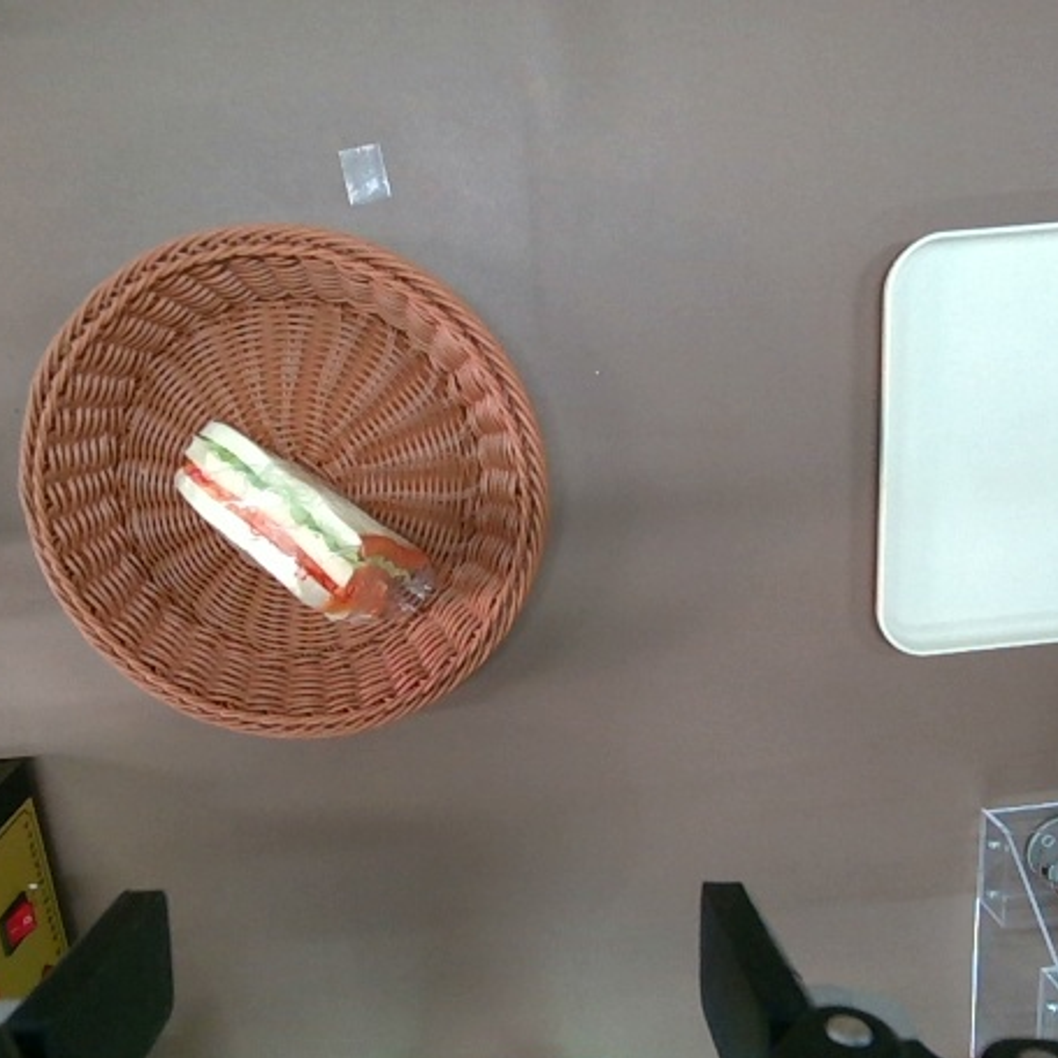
Query: Planning a pinch grasp: is the wrapped triangular sandwich at column 302, row 523 narrower than the 10 cm finger gap? Yes or no?
Result: yes
Query: Tell me how long the wrapped triangular sandwich at column 302, row 523 is, end to end.
Result: 16.4 cm
Query: please estimate depth for the wrapped triangular sandwich at column 302, row 523
Result: 46.4 cm
